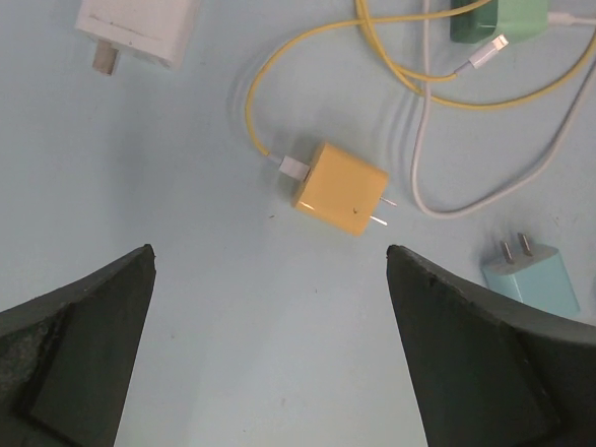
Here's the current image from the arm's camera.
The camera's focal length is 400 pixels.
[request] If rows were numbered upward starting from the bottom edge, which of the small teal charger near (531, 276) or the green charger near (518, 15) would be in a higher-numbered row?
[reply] the green charger
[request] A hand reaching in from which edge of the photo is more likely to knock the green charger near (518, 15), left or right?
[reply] right
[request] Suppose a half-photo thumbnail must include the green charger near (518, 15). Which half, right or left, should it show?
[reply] right
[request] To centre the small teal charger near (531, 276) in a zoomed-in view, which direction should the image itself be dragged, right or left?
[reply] left
